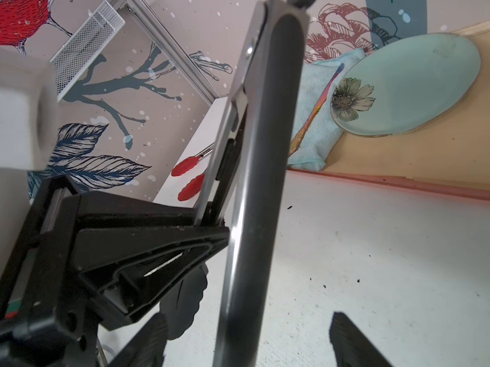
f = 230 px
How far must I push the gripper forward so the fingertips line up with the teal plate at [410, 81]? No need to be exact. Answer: 34 centimeters
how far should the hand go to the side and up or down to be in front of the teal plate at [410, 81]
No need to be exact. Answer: 26 centimeters to the right and 7 centimeters up
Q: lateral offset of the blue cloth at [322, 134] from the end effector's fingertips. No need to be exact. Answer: 13 centimeters to the right
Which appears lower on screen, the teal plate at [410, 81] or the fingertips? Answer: the fingertips
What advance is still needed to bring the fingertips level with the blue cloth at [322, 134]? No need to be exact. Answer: 36 centimeters
